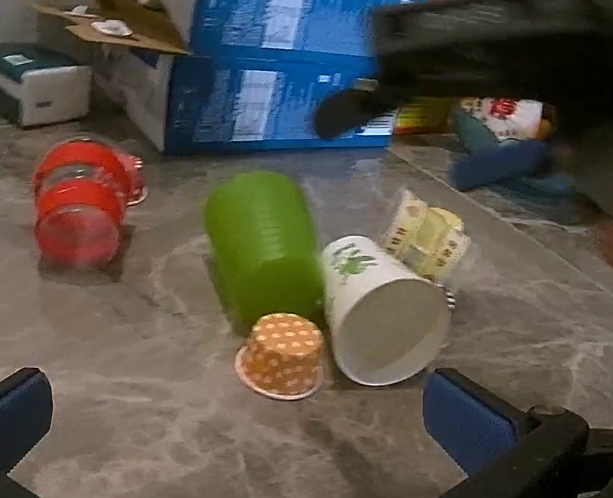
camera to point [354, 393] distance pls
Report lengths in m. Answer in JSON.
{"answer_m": 0.323}
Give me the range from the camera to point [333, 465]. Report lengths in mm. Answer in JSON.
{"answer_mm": 274}
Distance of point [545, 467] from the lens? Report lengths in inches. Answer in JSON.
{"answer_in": 3.1}
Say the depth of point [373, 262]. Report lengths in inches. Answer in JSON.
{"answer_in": 13.1}
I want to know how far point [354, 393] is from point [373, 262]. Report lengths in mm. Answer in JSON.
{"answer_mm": 76}
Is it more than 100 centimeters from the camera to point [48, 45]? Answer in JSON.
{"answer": false}
